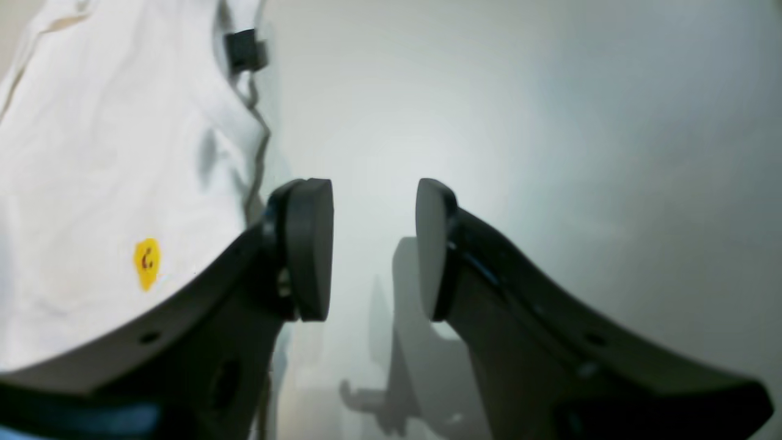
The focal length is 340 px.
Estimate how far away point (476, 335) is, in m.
0.080
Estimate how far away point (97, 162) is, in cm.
26.3
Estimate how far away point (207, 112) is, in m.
0.227
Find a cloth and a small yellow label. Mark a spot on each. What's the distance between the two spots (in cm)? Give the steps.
Cloth: at (131, 127), depth ~ 25.4 cm
Small yellow label: at (148, 251), depth ~ 24.0 cm
Gap across the image ~ 9.6 cm
Depth gap = 25.4 - 24.0 = 1.4 cm
Total distance = sqrt(gap across the image**2 + depth gap**2) = sqrt(9.6**2 + 1.4**2) = 9.7 cm
